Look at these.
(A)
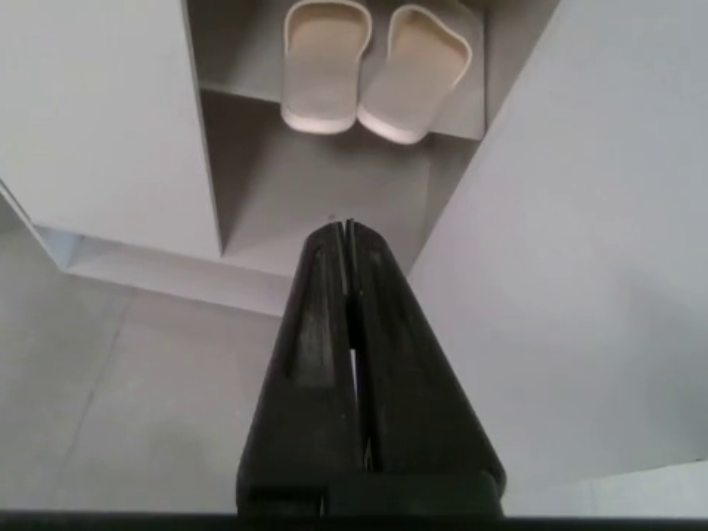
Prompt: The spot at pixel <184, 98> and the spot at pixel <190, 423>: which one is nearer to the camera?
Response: spot at pixel <184, 98>

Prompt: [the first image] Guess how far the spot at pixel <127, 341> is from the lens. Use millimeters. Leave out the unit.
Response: 763

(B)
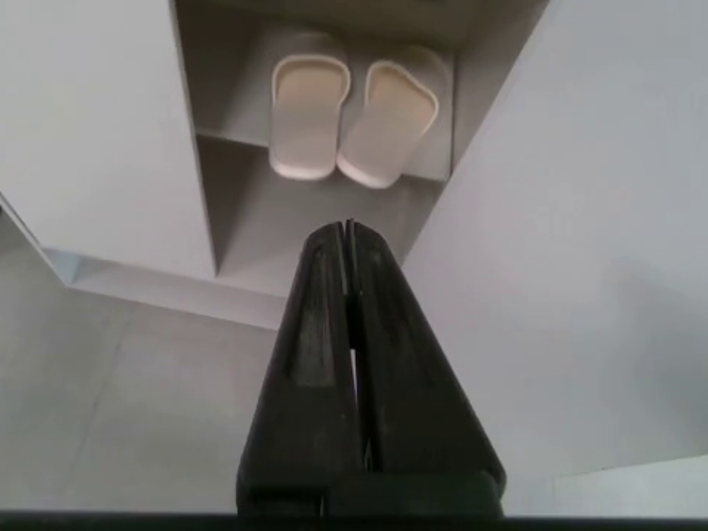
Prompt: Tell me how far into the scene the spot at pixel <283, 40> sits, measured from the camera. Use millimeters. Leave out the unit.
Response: 604

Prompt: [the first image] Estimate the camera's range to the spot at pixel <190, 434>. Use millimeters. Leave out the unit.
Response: 724

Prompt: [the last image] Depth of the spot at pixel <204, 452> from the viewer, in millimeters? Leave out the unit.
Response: 767

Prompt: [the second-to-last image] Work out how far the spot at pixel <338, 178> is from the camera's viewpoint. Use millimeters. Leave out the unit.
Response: 744

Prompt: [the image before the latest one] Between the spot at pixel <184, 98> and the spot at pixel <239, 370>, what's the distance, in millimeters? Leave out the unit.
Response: 471

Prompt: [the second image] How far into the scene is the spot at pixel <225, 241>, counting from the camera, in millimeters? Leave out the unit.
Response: 741

